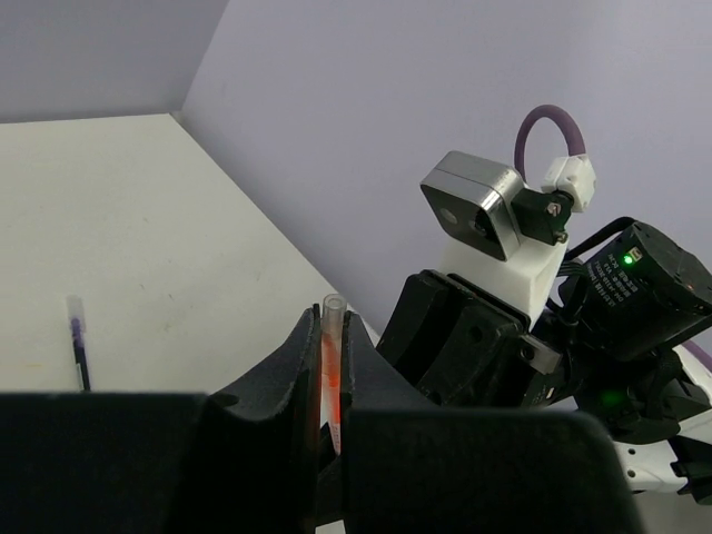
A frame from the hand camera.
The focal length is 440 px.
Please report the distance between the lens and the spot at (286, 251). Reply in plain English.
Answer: The distance from the camera to the spot at (286, 251) is 76.8 cm.
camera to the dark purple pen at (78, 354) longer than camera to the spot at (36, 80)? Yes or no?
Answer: No.
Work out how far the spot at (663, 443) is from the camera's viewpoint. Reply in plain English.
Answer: From the viewpoint of this photo, the spot at (663, 443) is 43.0 cm away.
